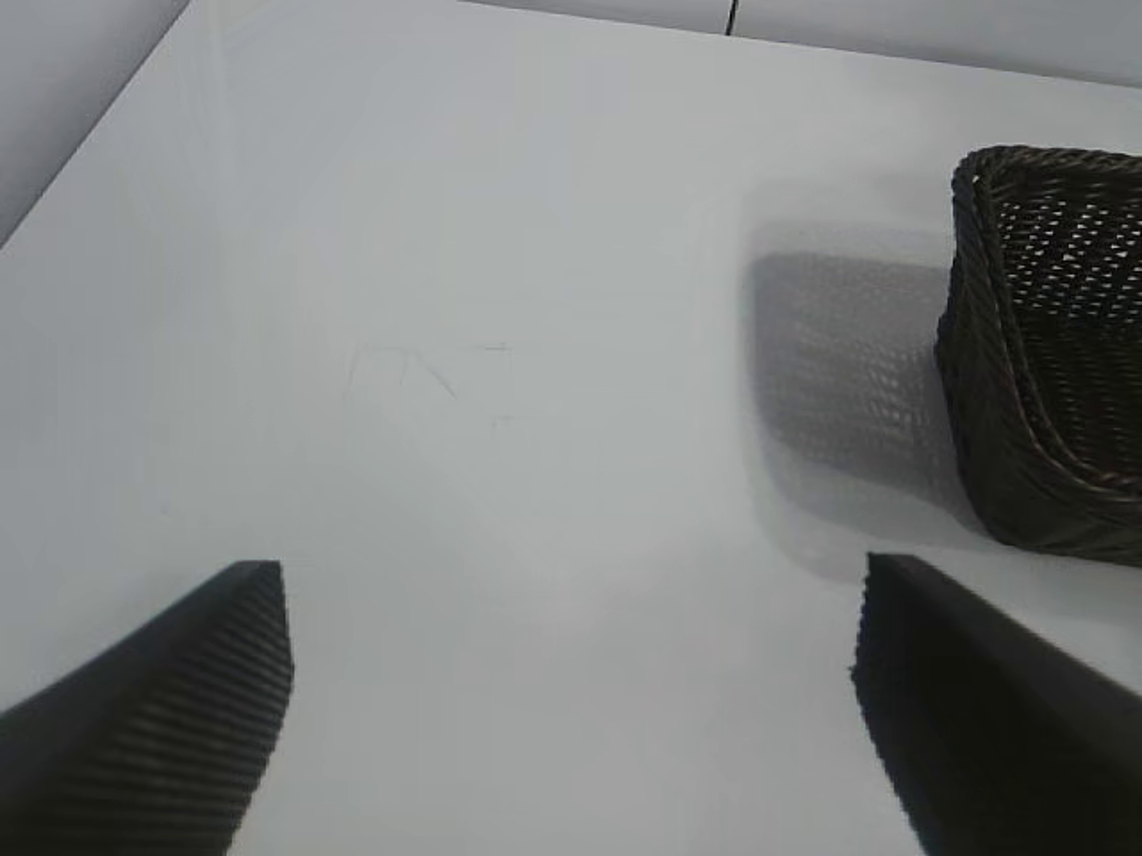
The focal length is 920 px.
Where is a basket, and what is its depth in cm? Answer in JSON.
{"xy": [1055, 357], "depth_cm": 48.0}
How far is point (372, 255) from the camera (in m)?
0.486
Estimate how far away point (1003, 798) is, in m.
0.092
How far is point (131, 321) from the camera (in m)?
0.443
